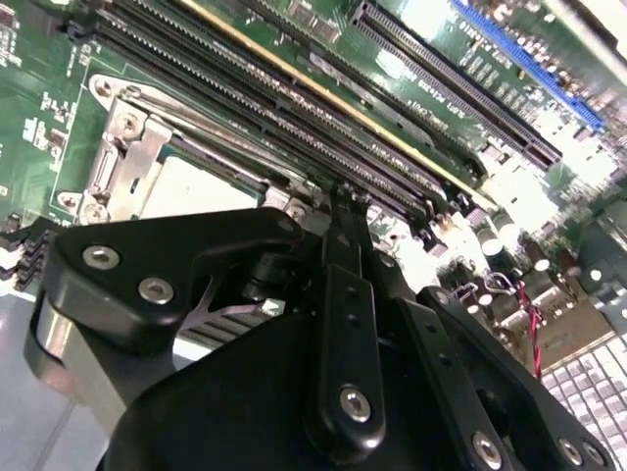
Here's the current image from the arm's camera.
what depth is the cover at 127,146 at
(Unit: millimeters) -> Roughly 141 millimeters from the viewpoint.
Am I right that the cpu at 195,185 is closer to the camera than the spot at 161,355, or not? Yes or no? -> No
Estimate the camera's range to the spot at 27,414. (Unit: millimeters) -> Estimated at 160 millimeters.
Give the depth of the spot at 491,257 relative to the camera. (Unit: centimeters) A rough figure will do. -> Its depth is about 18 centimeters.
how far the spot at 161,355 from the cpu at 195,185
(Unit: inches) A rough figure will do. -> It comes to 3 inches.
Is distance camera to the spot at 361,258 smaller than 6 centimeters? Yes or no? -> No
